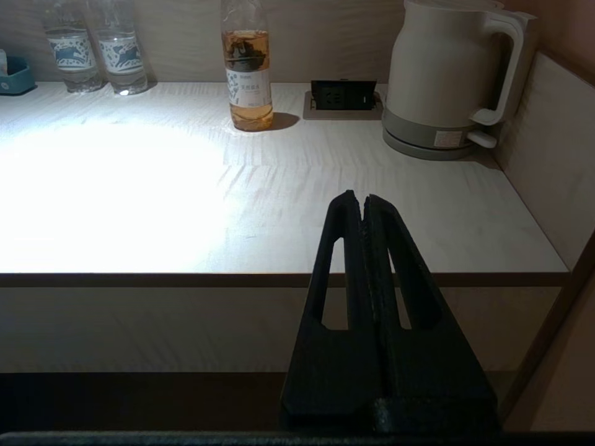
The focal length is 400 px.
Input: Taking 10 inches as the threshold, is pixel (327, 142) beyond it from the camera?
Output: yes
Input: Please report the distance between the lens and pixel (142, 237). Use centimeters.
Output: 43.0 centimeters or so.
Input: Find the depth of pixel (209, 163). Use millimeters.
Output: About 549 millimeters from the camera.
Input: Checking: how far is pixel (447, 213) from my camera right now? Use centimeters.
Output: 44.6 centimeters or so.
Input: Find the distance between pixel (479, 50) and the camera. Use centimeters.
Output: 45.3 centimeters or so.
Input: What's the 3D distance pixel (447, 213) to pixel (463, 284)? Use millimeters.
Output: 94 millimeters
